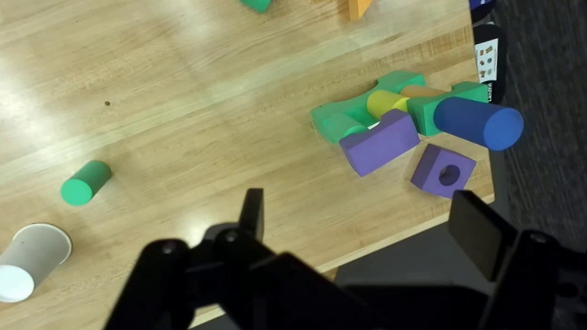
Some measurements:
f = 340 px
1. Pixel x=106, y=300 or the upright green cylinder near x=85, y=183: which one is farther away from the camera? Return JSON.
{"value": "pixel x=106, y=300"}
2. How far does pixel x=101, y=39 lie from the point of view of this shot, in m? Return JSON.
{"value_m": 0.446}
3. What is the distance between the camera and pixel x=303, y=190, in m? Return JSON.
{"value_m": 0.579}
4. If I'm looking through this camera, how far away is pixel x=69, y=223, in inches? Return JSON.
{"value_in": 20.2}
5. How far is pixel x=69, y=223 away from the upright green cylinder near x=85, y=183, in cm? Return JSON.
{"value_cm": 12.7}
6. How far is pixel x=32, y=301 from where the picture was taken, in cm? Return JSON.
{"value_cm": 53.9}
